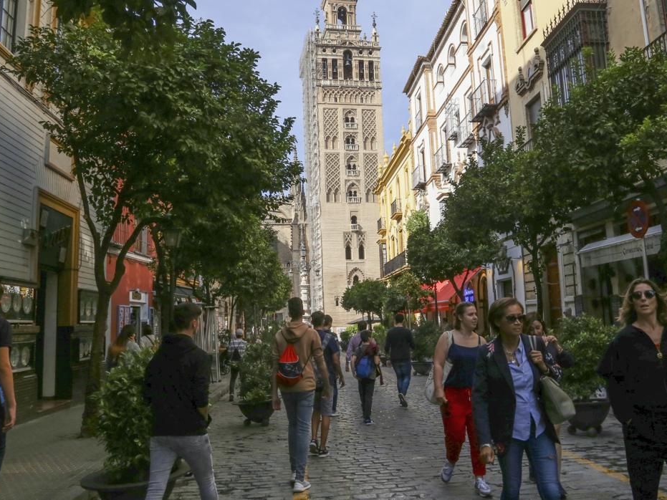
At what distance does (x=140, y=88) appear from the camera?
9.10m

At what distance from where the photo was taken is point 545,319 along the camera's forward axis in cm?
2032

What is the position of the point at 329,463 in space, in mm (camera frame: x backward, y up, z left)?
(-7346, -2515, 40)

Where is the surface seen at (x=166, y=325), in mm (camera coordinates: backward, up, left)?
(-16406, -1966, 4334)

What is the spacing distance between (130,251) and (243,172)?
35.8 ft

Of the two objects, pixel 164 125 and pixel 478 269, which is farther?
pixel 478 269

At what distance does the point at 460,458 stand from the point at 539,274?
34.3ft

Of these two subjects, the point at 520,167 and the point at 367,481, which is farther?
the point at 520,167

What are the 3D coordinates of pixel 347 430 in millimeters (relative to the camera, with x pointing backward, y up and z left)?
(-9951, -2885, -231)

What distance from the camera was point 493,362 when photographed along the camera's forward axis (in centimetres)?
409

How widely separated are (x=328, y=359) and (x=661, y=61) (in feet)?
25.3

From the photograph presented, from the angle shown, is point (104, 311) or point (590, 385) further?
point (104, 311)

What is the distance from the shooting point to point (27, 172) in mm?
12266

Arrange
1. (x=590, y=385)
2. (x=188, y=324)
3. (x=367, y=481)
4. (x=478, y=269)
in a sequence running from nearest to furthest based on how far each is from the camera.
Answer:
(x=188, y=324), (x=367, y=481), (x=590, y=385), (x=478, y=269)

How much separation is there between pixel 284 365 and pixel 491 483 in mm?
2347

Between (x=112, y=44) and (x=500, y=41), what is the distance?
58.2ft

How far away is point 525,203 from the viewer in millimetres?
14291

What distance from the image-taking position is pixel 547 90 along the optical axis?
19636 mm

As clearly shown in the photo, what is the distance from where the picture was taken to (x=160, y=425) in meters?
4.27

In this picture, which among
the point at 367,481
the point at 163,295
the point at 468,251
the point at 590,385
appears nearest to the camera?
the point at 367,481

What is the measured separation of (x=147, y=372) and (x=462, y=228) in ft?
53.6

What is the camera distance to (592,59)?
53.1ft

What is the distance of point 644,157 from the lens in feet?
31.8
